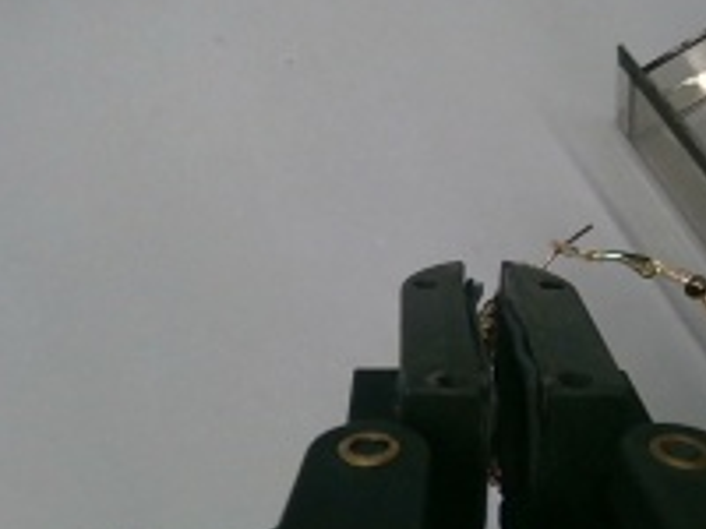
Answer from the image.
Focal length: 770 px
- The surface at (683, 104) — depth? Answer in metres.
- 0.165 meters
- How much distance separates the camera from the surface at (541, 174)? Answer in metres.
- 0.170 meters
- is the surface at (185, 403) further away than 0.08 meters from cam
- yes
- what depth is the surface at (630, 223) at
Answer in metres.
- 0.161 meters
